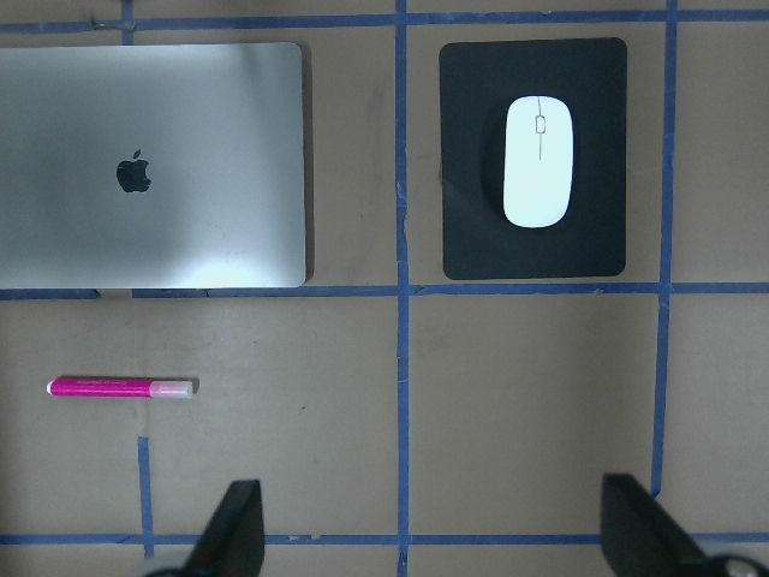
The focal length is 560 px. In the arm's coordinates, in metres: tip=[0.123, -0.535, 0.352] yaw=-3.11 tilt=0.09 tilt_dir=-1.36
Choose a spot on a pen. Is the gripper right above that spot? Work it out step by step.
Pen: at (120, 388)
Going straight down, the gripper lands at: (407, 341)
Error right in the picture ~ -0.265 m
Error up in the picture ~ -0.039 m
Picture right, in the arm's axes = (cos(yaw), sin(yaw)) = (cos(-3.11), sin(-3.11)) = (-1.000, -0.032)
Picture up, in the arm's axes = (-sin(yaw), cos(yaw)) = (0.032, -1.000)
Move = error right * picture right + error up * picture up = -0.265 * (-1.000, -0.032) + (-0.039) * (0.032, -1.000) = (0.264, 0.047) m
New position = tip + move = (0.123, -0.535) + (0.264, 0.047) = (0.387, -0.488) m
Length of the move = sqrt(0.264**2 + 0.047**2) = 0.268 m
Lined up (within 0.02 m)? 0.268 >= 0.02, so no
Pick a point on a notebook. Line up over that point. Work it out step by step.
Notebook: at (216, 167)
Going straight down, the gripper lands at: (407, 341)
Error right in the picture ~ -0.167 m
Error up in the picture ~ 0.160 m
Picture right, in the arm's axes = (cos(yaw), sin(yaw)) = (cos(-3.11), sin(-3.11)) = (-1.000, -0.032)
Picture up, in the arm's axes = (-sin(yaw), cos(yaw)) = (0.032, -1.000)
Move = error right * picture right + error up * picture up = -0.167 * (-1.000, -0.032) + 0.160 * (0.032, -1.000) = (0.172, -0.155) m
New position = tip + move = (0.123, -0.535) + (0.172, -0.155) = (0.295, -0.690) m
Length of the move = sqrt(0.172**2 + (-0.155)**2) = 0.232 m
Lined up before moving (within 0.02 m)? 0.232 >= 0.02, so no
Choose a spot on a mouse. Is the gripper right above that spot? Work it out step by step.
Mouse: at (540, 160)
Going straight down, the gripper lands at: (407, 341)
Error right in the picture ~ 0.116 m
Error up in the picture ~ 0.156 m
Picture right, in the arm's axes = (cos(yaw), sin(yaw)) = (cos(-3.11), sin(-3.11)) = (-1.000, -0.032)
Picture up, in the arm's axes = (-sin(yaw), cos(yaw)) = (0.032, -1.000)
Move = error right * picture right + error up * picture up = 0.116 * (-1.000, -0.032) + 0.156 * (0.032, -1.000) = (-0.111, -0.160) m
New position = tip + move = (0.123, -0.535) + (-0.111, -0.160) = (0.012, -0.695) m
Length of the move = sqrt((-0.111)**2 + (-0.160)**2) = 0.195 m
Lined up (within 0.02 m)? 0.195 >= 0.02, so no
